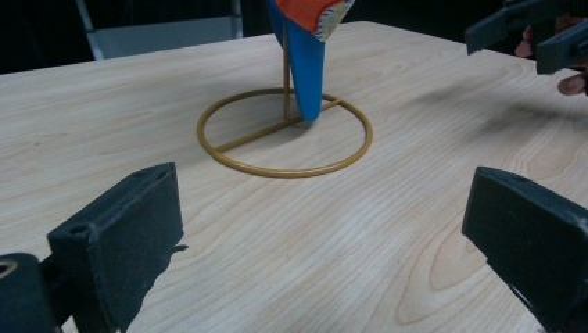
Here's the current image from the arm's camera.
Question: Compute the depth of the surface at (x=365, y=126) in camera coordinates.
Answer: 28 cm

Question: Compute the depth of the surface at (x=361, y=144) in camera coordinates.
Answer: 26 cm

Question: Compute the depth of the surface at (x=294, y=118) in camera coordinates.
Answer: 29 cm

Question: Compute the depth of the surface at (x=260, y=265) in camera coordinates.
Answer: 16 cm

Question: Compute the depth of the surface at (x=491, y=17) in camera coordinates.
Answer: 28 cm

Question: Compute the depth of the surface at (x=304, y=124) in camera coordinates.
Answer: 29 cm

